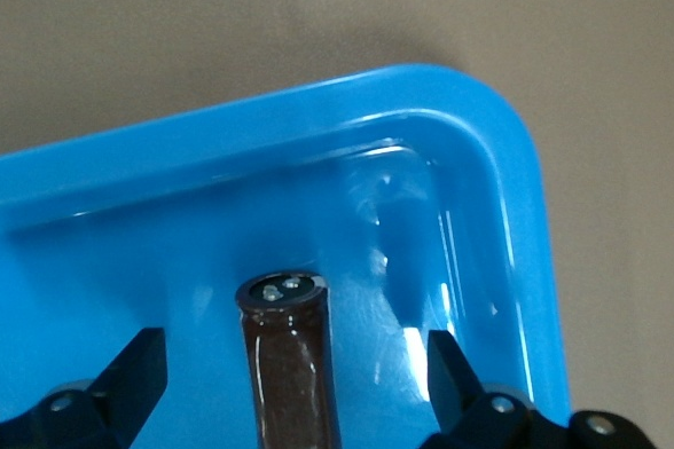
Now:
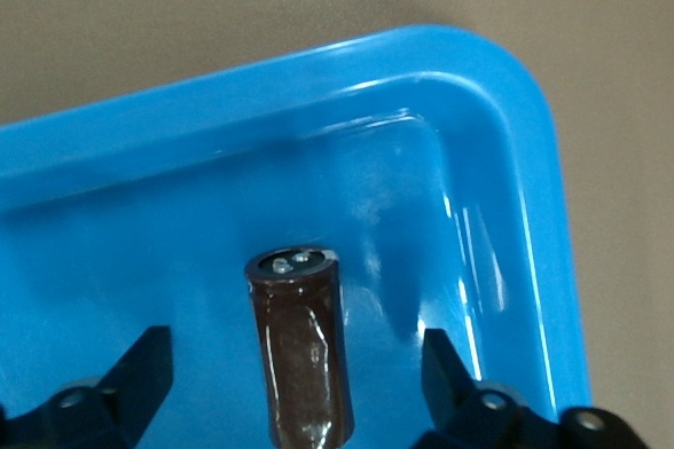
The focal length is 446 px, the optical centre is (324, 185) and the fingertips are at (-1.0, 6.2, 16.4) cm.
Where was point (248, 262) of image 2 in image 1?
[240, 286]
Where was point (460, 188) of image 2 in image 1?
[448, 212]
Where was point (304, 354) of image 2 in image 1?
[292, 381]
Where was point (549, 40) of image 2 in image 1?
[537, 72]
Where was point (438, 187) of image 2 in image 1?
[428, 211]
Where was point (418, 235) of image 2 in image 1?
[409, 256]
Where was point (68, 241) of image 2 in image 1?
[69, 257]
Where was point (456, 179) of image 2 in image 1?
[445, 204]
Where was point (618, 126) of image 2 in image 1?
[604, 154]
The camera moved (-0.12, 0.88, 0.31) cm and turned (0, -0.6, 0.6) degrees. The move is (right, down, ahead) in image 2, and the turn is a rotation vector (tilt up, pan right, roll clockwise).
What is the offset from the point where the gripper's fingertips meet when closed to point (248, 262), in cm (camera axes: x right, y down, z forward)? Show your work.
In image 1: (240, 286)
Lens distortion: small
With the camera's turn undone = (240, 286) rotated by (0, 0.6, -0.6) degrees = (246, 287)
Shift in y = 287 − 262 = 25 px
Pixels from centre = 287 − 185 = 102 px
Depth = (focal length × move down − pixels from centre × move ahead) / shift = (446 × 0.88 − 102 × 0.31) / 25 = (392.48 − 31.62) / 25 = 360.86 / 25 = 14.4 cm
Right of the camera = (x − centre x) × depth / focal length = (248 − 324) × 14.4 / 446 = -2.5 cm
Down from the camera = (y − centre y) × depth / focal length = (262 − 185) × 14.4 / 446 = 2.5 cm
From the fingertips = (right, down, depth) − fingertips = (-2.5, 2.5, 14.4) − (-1.0, 6.2, 16.4) = (-1.5, -3.7, -2.0) cm
Is that point where the fingertips would close? no
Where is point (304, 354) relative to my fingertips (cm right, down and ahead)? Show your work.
In image 1: (292, 381)
Lens distortion: small
With the camera's turn undone = (292, 381) rotated by (0, 0.6, -0.6) degrees = (299, 381)
Shift in y = 381 − 354 = 27 px
Pixels from centre = 381 − 185 = 196 px
Depth = (focal length × move down − pixels from centre × move ahead) / shift = (446 × 0.88 − 196 × 0.31) / 27 = (392.48 − 60.76) / 27 = 331.72 / 27 = 12.3 cm
Right of the camera = (x − centre x) × depth / focal length = (304 − 324) × 12.3 / 446 = -0.6 cm
Down from the camera = (y − centre y) × depth / focal length = (354 − 185) × 12.3 / 446 = 4.7 cm
From the fingertips = (right, down, depth) − fingertips = (-0.6, 4.7, 12.3) − (-1.0, 6.2, 16.4) = (0.4, -1.5, -4.1) cm
Is that point where the fingertips would close? no
